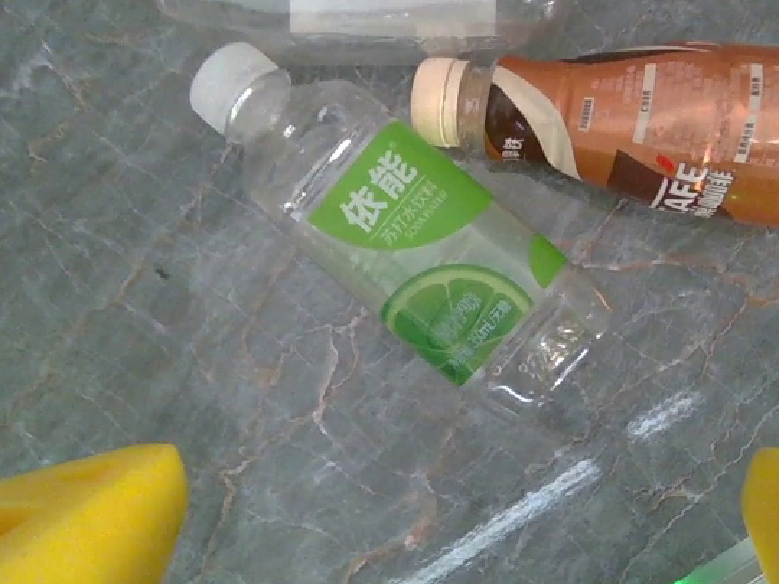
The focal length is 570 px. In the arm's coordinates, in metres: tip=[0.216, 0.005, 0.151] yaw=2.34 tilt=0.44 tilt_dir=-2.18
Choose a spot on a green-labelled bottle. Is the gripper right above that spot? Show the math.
Green-labelled bottle: at (429, 258)
Where the gripper would land: (488, 368)
Offset right in the picture ≈ -0.018 m
Offset up in the picture ≈ 0.034 m
Picture right, in the arm's axes = (cos(yaw), sin(yaw)) = (cos(2.34), sin(2.34)) = (-0.696, 0.718)
Picture up, in the arm's axes = (-sin(yaw), cos(yaw)) = (-0.718, -0.696)
Move = offset right × picture right + offset up × picture up = -0.018 × (-0.696, 0.718) + 0.034 × (-0.718, -0.696) = (-0.012, -0.037) m
Target = tip + move = (0.216, 0.005) + (-0.012, -0.037) = (0.204, -0.032) m
Distance to move = √((-0.012)² + (-0.037)²) = 0.039 m
Lined up (within 0.02 m)? 0.039 ≥ 0.02, so no
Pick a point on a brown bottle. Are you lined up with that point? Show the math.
Brown bottle: at (690, 136)
Where the gripper would land: (488, 368)
Offset right in the picture ≈ 0.062 m
Offset up in the picture ≈ 0.072 m
Picture right, in the arm's axes = (cos(yaw), sin(yaw)) = (cos(2.34), sin(2.34)) = (-0.696, 0.718)
Picture up, in the arm's axes = (-sin(yaw), cos(yaw)) = (-0.718, -0.696)
Move = offset right × picture right + offset up × picture up = 0.062 × (-0.696, 0.718) + 0.072 × (-0.718, -0.696) = (-0.095, -0.006) m
Target = tip + move = (0.216, 0.005) + (-0.095, -0.006) = (0.121, -0.001) m
Distance to move = √((-0.095)² + (-0.006)²) = 0.095 m
Lined up (within 0.02 m)? 0.095 ≥ 0.02, so no
